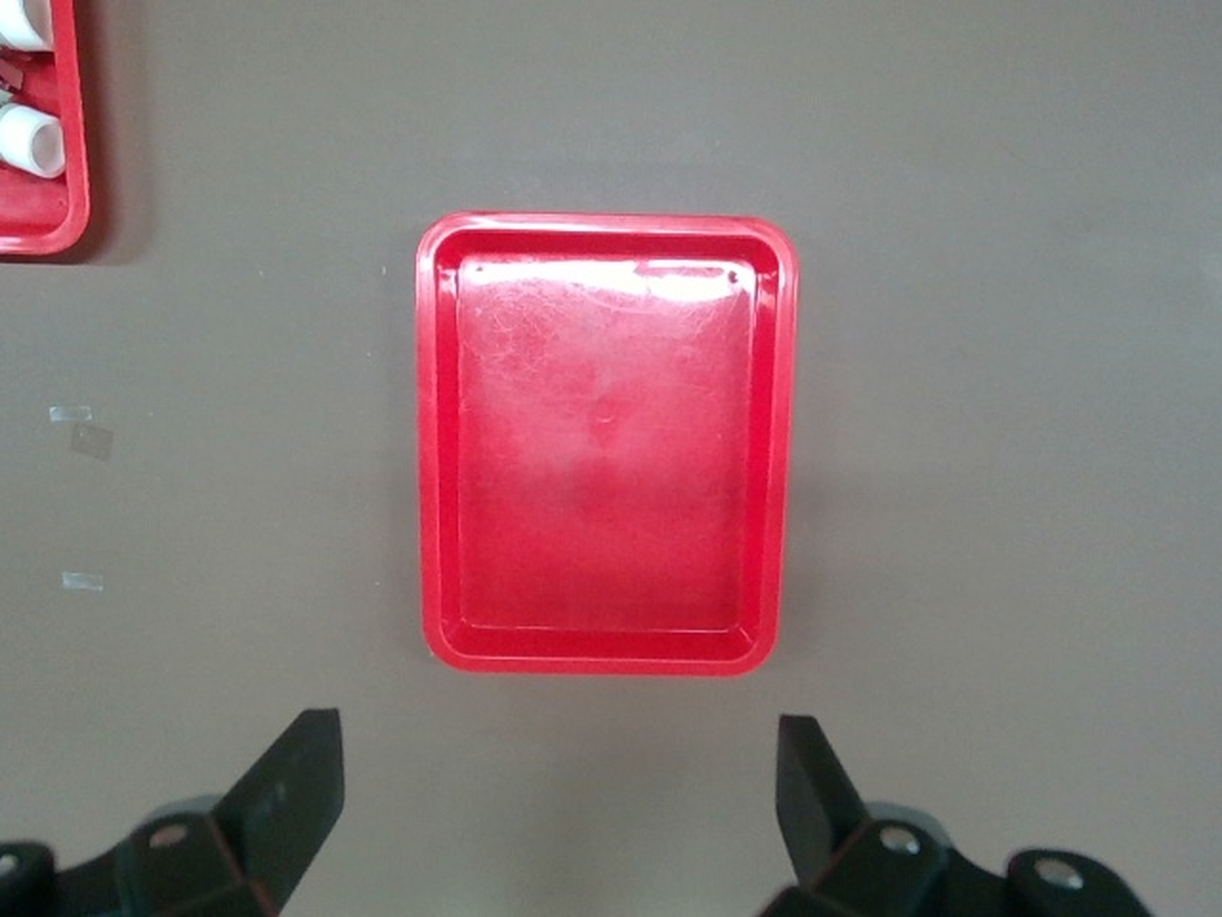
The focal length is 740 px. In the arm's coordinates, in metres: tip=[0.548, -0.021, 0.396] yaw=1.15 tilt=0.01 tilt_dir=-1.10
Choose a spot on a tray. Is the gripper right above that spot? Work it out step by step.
Tray: pixel (604, 354)
Spot straight below the gripper: (599, 474)
Offset right in the picture ≈ 0.005 m
Offset up in the picture ≈ 0.091 m
Picture right, in the arm's axes = (cos(yaw), sin(yaw)) = (cos(1.15), sin(1.15)) = (0.408, 0.913)
Picture up, in the arm's axes = (-sin(yaw), cos(yaw)) = (-0.913, 0.408)
Move = offset right × picture right + offset up × picture up = 0.005 × (0.408, 0.913) + 0.091 × (-0.913, 0.408) = (-0.081, 0.042) m
Target = tip + move = (0.548, -0.021) + (-0.081, 0.042) = (0.467, 0.021) m
Length of the move = √((-0.081)² + 0.042²) = 0.091 m
Lined up (within 0.02 m)? 0.091 ≥ 0.02, so no
